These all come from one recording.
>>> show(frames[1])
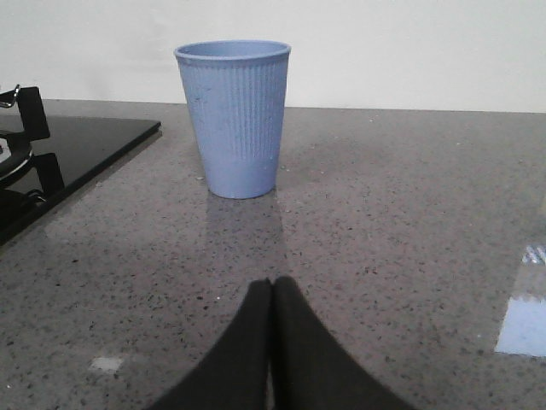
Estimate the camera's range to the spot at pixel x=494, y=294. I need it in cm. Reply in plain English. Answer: It's about 22.3 cm away.
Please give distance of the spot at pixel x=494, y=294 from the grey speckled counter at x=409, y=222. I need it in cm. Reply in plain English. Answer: It's about 7.8 cm.
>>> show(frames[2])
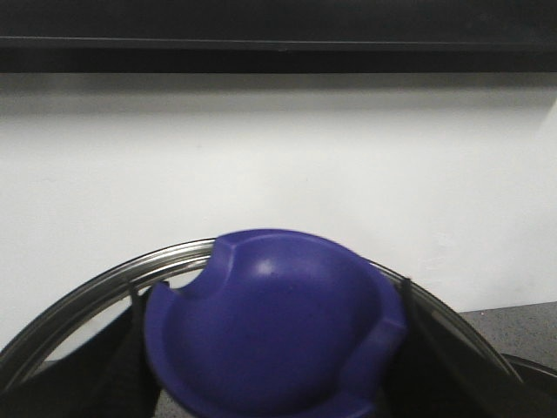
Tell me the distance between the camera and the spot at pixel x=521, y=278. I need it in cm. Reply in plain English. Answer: It's 52.8 cm away.
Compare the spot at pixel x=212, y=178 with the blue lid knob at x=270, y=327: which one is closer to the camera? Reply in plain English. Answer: Should be the blue lid knob at x=270, y=327.
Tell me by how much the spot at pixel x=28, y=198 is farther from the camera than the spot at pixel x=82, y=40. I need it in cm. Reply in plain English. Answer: Something like 10.6 cm.
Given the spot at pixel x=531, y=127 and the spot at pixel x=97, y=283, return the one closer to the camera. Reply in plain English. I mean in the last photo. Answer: Pretty sure it's the spot at pixel x=97, y=283.
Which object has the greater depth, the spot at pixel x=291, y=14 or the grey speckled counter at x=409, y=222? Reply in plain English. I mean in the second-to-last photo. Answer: That's the spot at pixel x=291, y=14.
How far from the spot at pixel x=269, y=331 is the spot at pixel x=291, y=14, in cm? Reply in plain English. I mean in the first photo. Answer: Close to 49.0 cm.
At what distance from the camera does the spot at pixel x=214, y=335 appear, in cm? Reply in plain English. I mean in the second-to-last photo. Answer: That's 19.9 cm.
